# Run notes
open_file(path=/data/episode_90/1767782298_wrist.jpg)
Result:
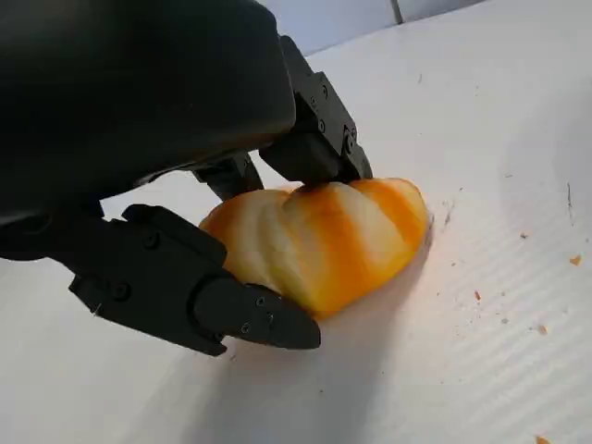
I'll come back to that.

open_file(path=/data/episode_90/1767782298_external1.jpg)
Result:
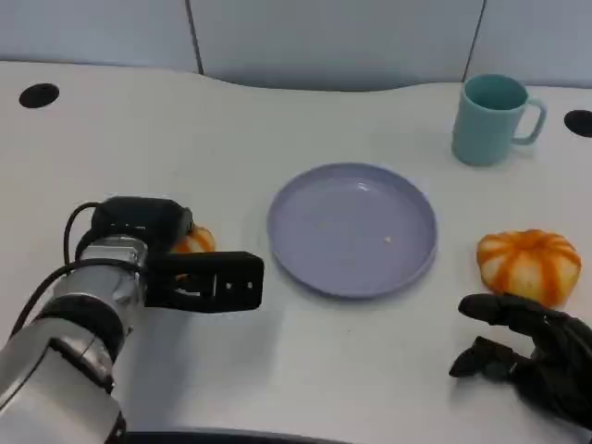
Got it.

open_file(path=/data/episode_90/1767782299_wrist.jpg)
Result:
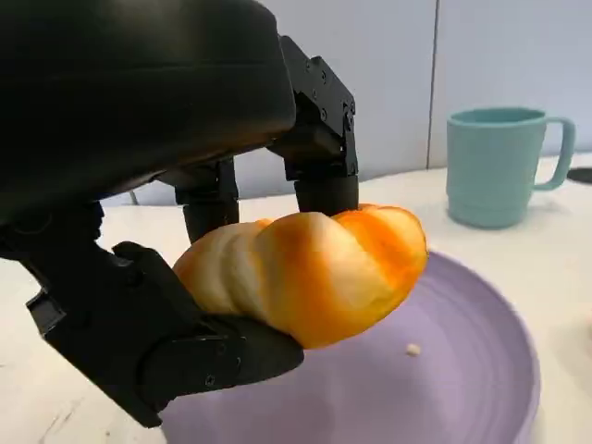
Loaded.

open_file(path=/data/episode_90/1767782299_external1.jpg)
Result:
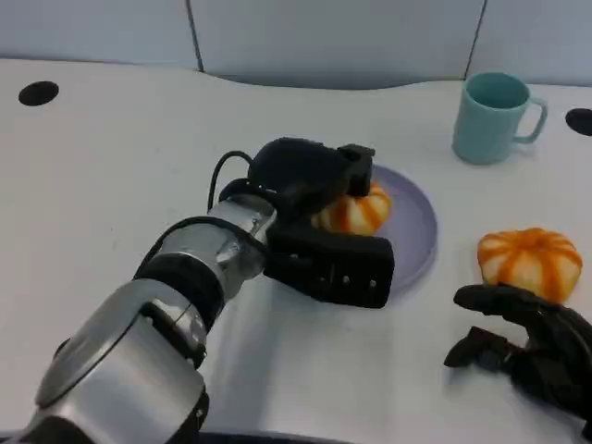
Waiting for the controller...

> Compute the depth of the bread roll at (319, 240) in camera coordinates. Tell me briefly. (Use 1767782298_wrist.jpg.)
Maybe 12.7 centimeters.
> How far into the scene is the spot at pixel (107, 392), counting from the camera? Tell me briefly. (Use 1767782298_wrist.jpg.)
Somewhere near 16.8 centimeters.
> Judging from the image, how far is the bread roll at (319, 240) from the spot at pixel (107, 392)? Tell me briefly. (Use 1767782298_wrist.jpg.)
Best guess: 12.8 centimeters.
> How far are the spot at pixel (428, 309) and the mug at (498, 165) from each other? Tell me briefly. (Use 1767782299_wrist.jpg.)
Approximately 14.9 centimeters.
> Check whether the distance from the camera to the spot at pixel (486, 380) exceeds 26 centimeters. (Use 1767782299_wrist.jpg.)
No.
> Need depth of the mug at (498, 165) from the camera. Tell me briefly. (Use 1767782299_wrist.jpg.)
Close to 30.5 centimeters.
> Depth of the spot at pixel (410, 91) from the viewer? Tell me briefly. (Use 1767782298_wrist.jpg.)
The camera is 26.1 centimeters from the spot at pixel (410, 91).
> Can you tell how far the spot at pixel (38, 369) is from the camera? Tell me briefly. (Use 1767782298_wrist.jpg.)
Roughly 20.6 centimeters from the viewpoint.
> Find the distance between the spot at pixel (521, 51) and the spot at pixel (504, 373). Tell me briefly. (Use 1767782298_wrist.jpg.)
About 21.8 centimeters.
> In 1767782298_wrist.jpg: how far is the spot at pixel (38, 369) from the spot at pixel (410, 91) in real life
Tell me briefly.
~29.6 centimeters
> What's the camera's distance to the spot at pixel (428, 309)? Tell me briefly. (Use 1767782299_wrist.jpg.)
Somewhere near 24.0 centimeters.
